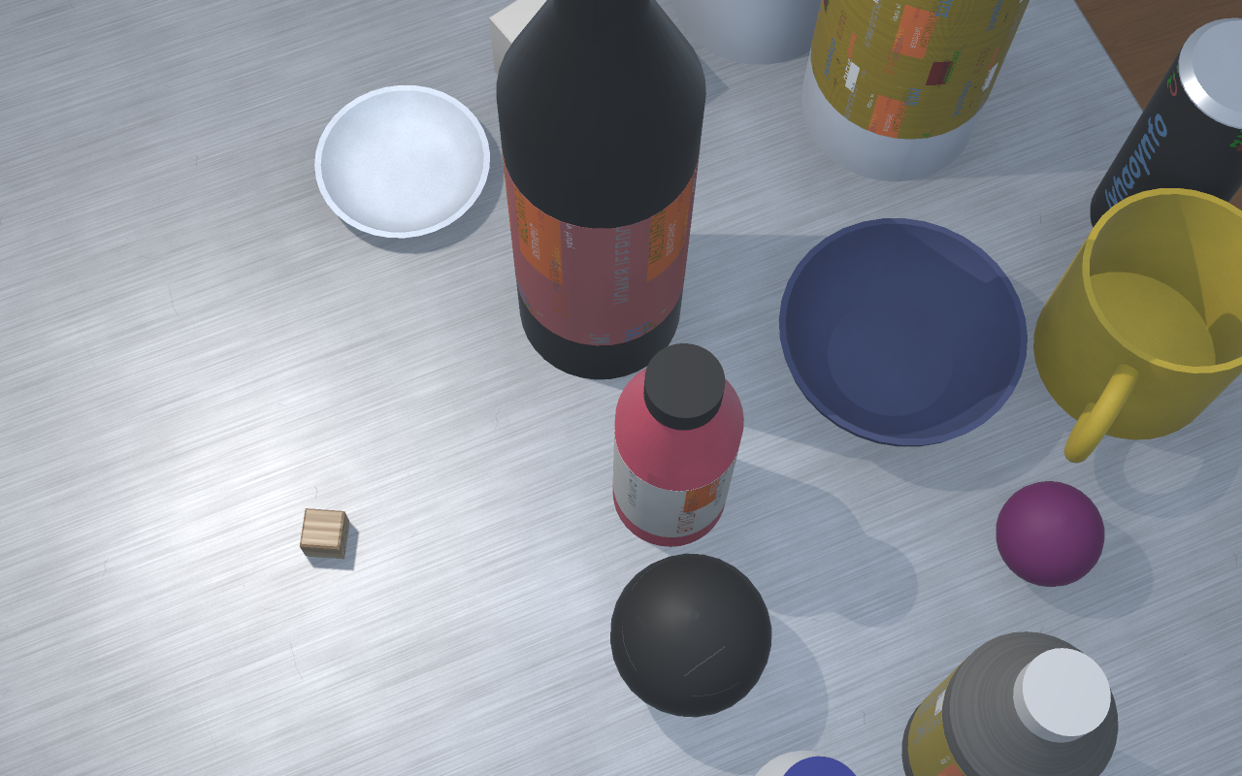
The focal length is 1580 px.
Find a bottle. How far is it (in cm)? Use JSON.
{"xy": [1015, 714], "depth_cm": 55.0}
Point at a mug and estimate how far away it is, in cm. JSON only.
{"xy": [1156, 306], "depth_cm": 74.2}
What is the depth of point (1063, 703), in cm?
53.4
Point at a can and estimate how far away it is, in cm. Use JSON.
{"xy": [1186, 125], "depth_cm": 65.0}
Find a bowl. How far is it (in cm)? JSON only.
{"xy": [402, 161], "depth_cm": 76.5}
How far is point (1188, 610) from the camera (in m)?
0.692
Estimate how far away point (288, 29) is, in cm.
79.7
